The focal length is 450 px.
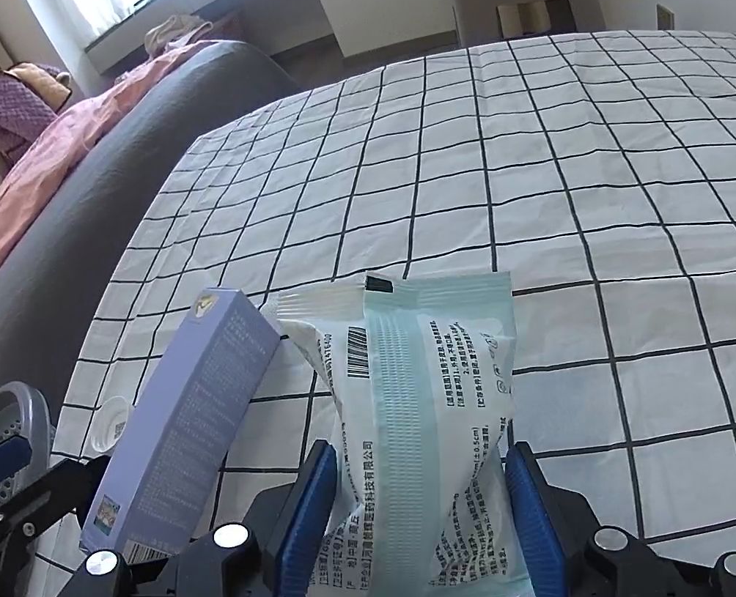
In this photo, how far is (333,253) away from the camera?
27.9cm

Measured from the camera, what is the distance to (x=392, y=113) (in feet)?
1.244

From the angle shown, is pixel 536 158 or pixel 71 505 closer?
pixel 71 505

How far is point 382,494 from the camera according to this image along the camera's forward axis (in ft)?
0.312

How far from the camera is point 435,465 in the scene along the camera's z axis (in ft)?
0.325

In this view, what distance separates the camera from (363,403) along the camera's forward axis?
10.6 centimetres

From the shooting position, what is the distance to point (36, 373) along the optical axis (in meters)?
0.468

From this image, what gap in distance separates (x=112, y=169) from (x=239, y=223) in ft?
1.547

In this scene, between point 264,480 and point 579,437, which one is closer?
point 579,437

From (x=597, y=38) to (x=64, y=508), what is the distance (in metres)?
0.563

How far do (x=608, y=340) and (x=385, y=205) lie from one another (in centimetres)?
16.9

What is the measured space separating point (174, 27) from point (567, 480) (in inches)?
95.94

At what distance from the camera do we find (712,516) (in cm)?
11.1

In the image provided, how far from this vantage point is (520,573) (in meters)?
0.097

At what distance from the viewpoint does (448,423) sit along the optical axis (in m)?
0.104

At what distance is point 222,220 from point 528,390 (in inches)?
11.38

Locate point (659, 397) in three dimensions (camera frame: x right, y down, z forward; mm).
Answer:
(115, 38, 149)

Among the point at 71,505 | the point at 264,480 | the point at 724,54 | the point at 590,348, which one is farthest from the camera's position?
the point at 724,54

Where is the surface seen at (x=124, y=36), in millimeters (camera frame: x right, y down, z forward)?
(-1372, -1454, 1908)

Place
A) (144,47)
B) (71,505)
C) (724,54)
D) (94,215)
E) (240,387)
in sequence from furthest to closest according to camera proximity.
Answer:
(144,47), (94,215), (724,54), (240,387), (71,505)

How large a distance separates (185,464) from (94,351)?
18.4 centimetres

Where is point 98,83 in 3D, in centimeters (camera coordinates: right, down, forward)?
(-161.3, -128.8, 208.5)

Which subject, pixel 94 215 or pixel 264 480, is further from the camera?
pixel 94 215
